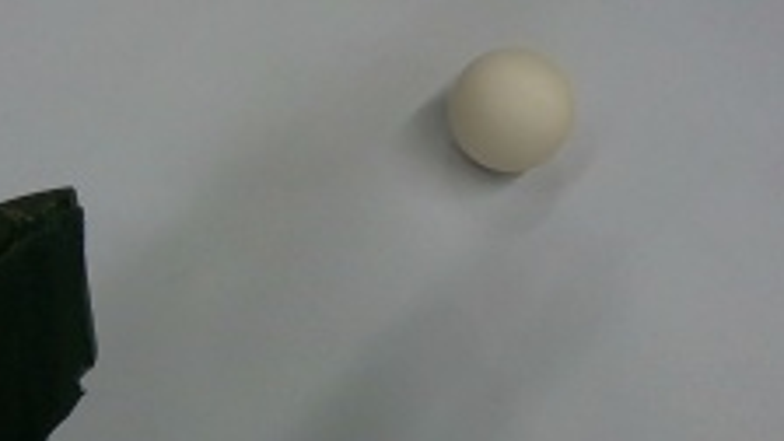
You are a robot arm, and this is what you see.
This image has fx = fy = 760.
To fit around the ball located at <509, 110>, the fingers should spread 0.04 meters.
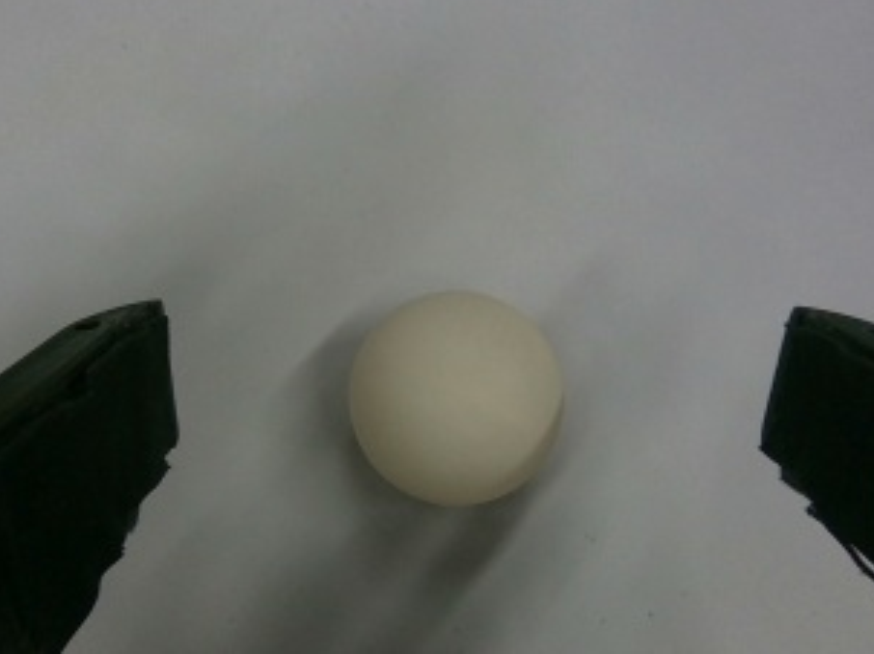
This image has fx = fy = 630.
To fit around the small cream-white ball located at <455, 397>, the fingers should spread 0.04 meters.
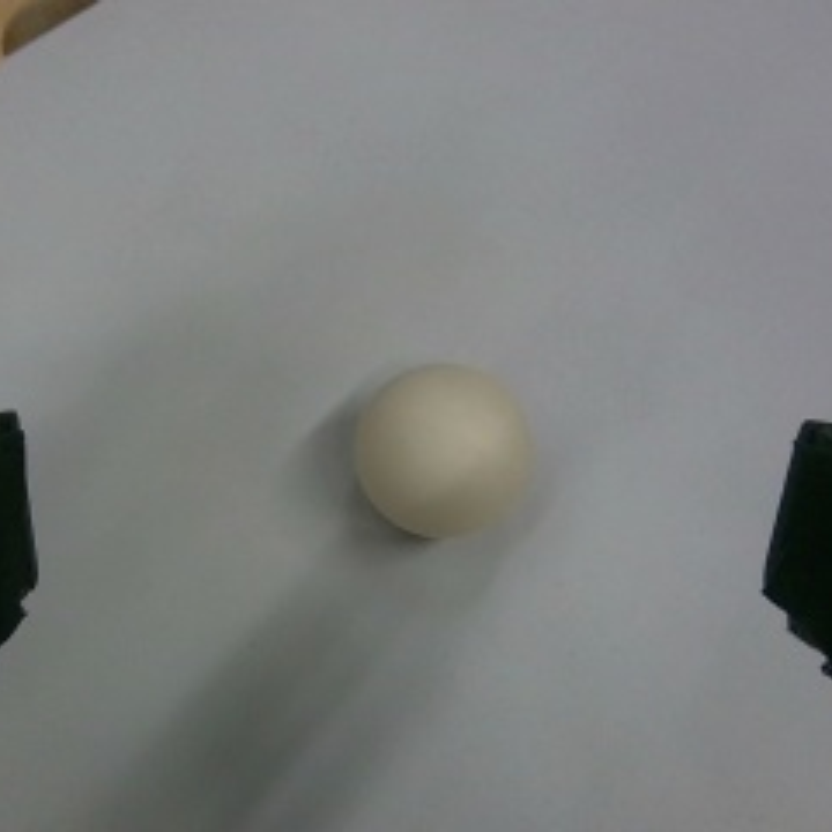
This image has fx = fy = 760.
To fit around the loose ball located at <445, 448>, the fingers should spread 0.04 meters.
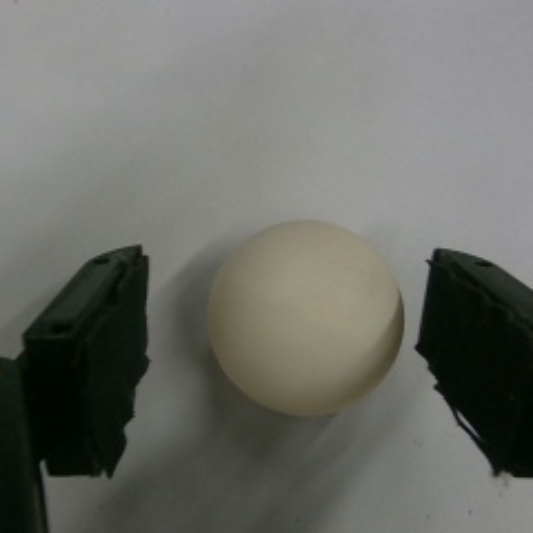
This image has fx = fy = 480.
To fit around the cream ball located at <305, 318>, the fingers should spread 0.04 meters.
